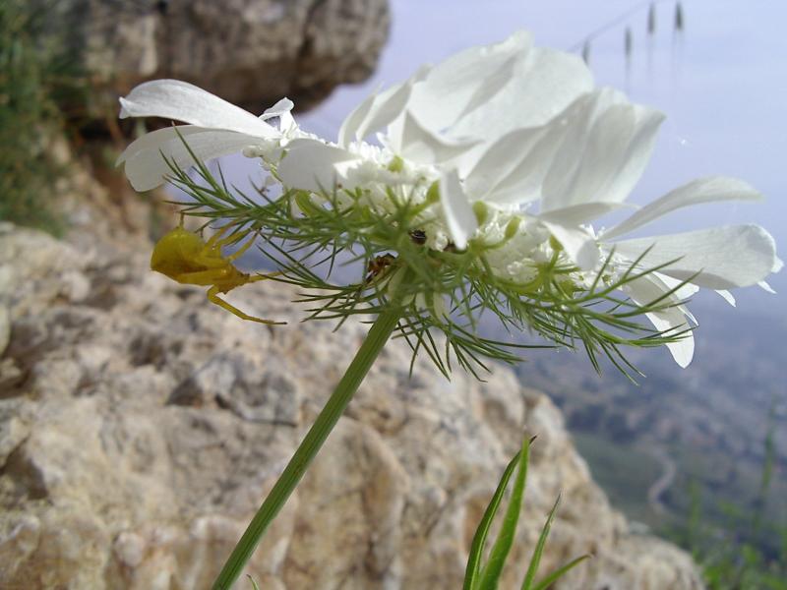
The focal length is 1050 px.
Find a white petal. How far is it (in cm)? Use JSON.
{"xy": [688, 200], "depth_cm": 9.2}
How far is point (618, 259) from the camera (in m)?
0.10
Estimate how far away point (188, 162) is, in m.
0.11
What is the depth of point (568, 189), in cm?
8.8
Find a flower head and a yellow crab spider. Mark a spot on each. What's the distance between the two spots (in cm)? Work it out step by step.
Flower head: pixel (469, 200), depth ≈ 9.0 cm
Yellow crab spider: pixel (205, 265), depth ≈ 10.4 cm
Offset in the image plane ≈ 2.6 cm
Depth offset = 10.4 - 9.0 = 1.4 cm
Distance = sqrt(offset in the image plane^2 + depth offset^2) = sqrt(2.6^2 + 1.4^2) = 3.0 cm
